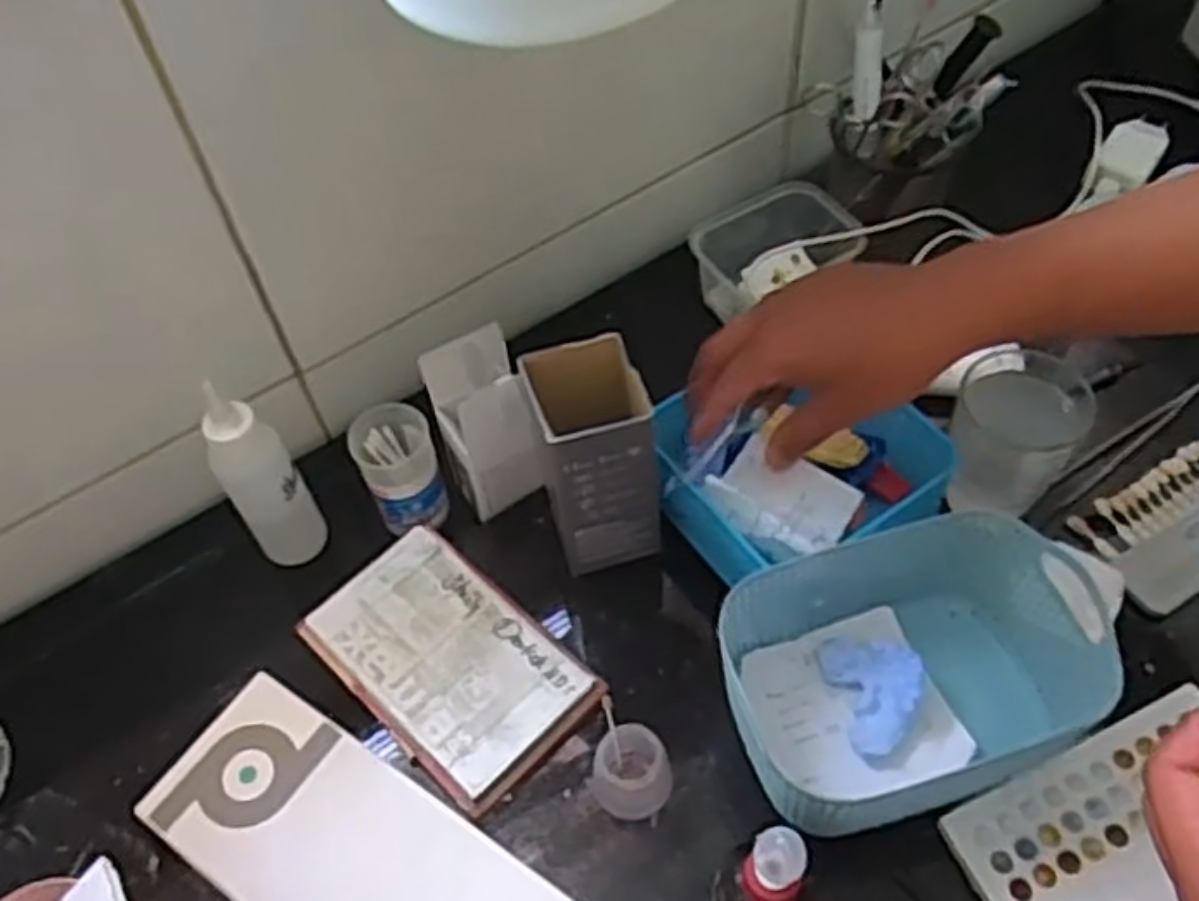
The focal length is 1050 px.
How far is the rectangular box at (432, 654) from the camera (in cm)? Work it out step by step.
Edge pixels: (366, 566), (544, 756)
Actual span ≈ 14.0 cm
Span in the image = √((544 - 366)² + (756 - 566)²) = 260 px
Distance from the camera = focal length × actual span / span in the image = 1050 × 14.0 / 260 = 56.5 cm
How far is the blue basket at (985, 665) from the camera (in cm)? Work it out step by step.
Edge pixels: (737, 729), (1118, 606)
Actual span ≈ 19.5 cm
Span in the image = √((1118 - 737)² + (729 - 606)²) = 400 px
Distance from the camera = focal length × actual span / span in the image = 1050 × 19.5 / 400 = 51.2 cm
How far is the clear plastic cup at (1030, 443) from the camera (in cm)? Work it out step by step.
Edge pixels: (1020, 348), (1020, 517)
Actual span ≈ 9.1 cm
Span in the image = 517 - 348 = 169 px
Distance from the camera = focal length × actual span / span in the image = 1050 × 9.1 / 169 = 56.5 cm
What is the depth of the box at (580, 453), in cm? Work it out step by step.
Edge pixels: (572, 341), (625, 562)
Actual span ≈ 12.0 cm
Span in the image = √((625 - 572)² + (562 - 341)²) = 227 px
Distance from the camera = focal length × actual span / span in the image = 1050 × 12.0 / 227 = 55.5 cm
